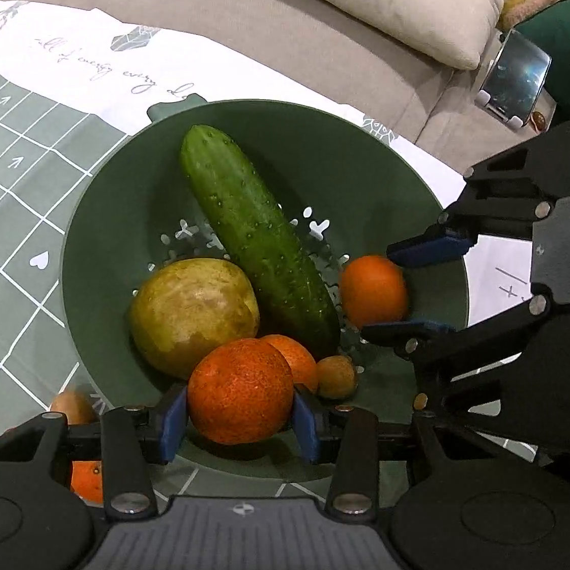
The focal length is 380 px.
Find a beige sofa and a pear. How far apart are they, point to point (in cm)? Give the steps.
Beige sofa: at (292, 42), depth ≈ 34.4 cm
Pear: at (193, 315), depth ≈ 16.8 cm
Gap across the image ≈ 30.4 cm
Depth gap = 34.4 − 16.8 = 17.6 cm
Distance = √(gap across the image² + depth gap²) = √(30.4² + 17.6²) = 35.1 cm
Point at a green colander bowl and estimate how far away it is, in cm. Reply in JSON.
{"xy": [342, 138], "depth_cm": 20.0}
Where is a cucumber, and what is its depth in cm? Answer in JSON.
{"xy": [256, 234], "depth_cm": 18.8}
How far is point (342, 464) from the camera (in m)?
0.074
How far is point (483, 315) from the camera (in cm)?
24.7
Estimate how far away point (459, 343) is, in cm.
12.4
